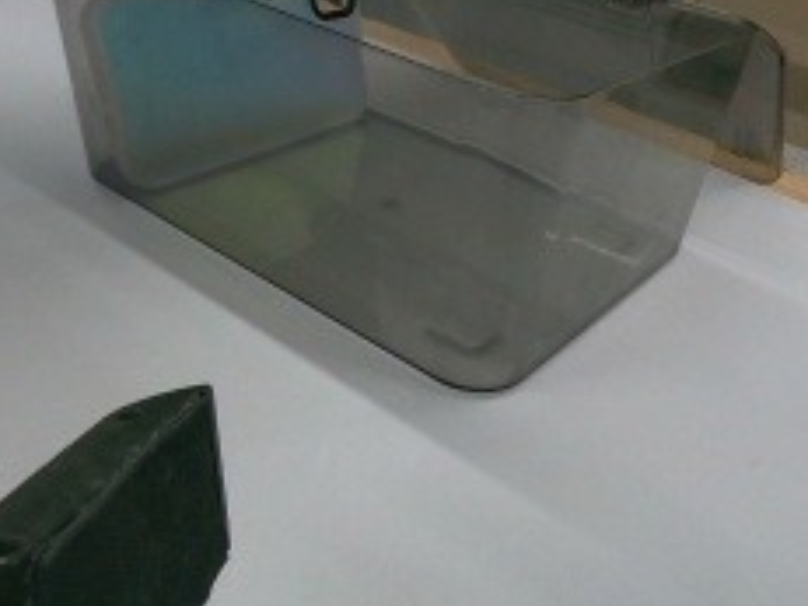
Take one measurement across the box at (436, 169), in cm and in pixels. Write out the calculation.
Real size: about 34.1 cm
Edge pixels: (92, 169), (778, 169)
Apparent size = 778 - 92 = 686 px
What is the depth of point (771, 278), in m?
0.340
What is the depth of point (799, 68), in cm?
132.2
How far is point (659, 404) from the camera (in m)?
0.259
